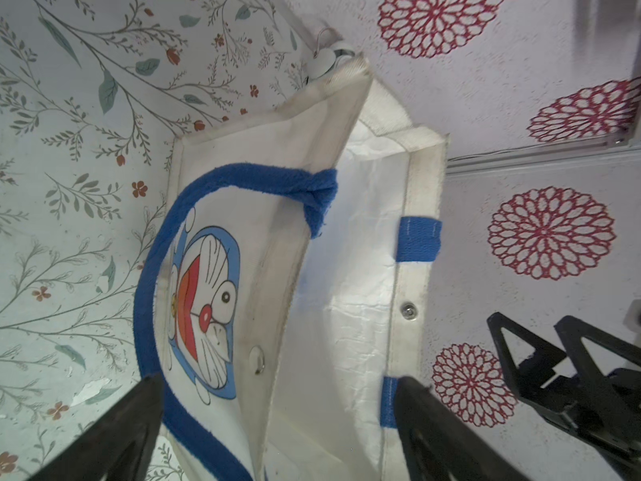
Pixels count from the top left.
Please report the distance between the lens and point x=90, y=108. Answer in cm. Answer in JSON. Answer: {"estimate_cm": 22.8}
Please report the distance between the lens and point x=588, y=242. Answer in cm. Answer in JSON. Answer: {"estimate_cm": 66.0}
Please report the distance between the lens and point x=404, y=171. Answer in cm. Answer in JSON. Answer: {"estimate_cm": 26.8}
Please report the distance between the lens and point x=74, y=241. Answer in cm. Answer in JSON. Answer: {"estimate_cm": 22.3}
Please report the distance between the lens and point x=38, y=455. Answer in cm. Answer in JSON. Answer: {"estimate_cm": 20.8}
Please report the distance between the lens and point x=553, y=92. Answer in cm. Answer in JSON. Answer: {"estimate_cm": 57.2}
